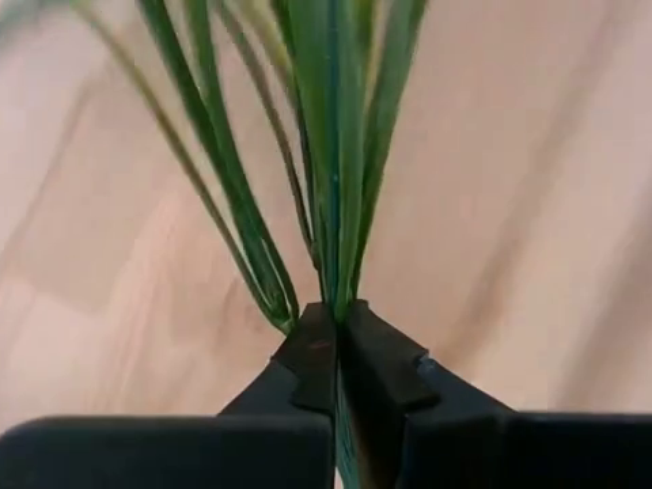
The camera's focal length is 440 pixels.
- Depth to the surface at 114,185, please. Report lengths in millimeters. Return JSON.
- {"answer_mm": 184}
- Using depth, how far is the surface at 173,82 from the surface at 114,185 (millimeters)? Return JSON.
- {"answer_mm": 52}
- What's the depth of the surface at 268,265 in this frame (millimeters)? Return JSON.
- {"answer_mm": 186}
